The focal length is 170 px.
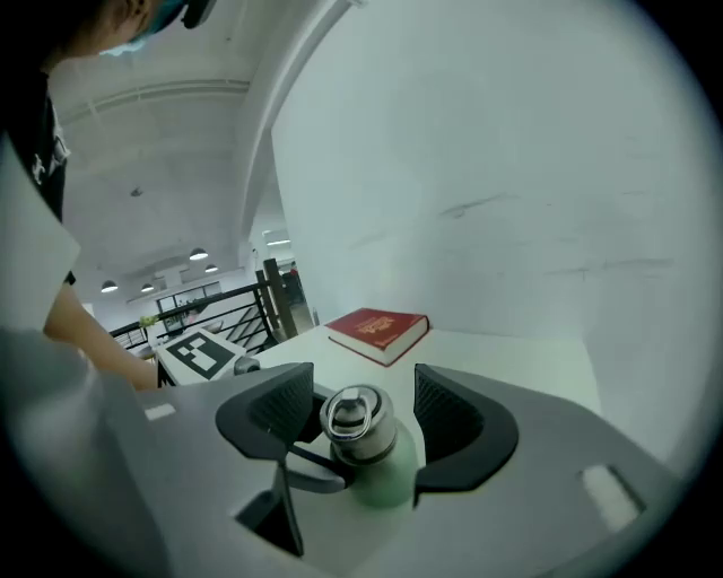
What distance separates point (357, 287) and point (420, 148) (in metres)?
0.48

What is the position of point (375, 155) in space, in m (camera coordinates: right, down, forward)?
(0.038, -0.367, 0.416)

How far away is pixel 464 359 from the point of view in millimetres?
290

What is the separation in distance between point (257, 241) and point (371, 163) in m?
4.31

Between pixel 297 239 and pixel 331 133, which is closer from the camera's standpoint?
pixel 331 133

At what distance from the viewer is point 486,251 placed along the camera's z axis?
297mm

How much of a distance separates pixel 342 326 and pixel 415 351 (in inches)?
8.77

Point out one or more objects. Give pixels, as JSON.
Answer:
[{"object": "lid", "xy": [356, 420]}]

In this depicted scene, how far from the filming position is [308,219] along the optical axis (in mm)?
784

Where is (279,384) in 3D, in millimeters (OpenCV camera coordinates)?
(-36, 44, 64)

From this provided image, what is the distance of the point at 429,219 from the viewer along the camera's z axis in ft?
1.21

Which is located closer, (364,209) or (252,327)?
(364,209)

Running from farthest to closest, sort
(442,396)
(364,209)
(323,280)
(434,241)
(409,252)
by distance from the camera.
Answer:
(323,280), (364,209), (409,252), (434,241), (442,396)

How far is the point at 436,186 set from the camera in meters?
0.33

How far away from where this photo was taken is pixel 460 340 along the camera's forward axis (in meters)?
0.35

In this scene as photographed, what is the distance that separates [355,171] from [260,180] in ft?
5.60

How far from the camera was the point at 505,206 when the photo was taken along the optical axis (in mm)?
245

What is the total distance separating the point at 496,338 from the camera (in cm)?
30.7
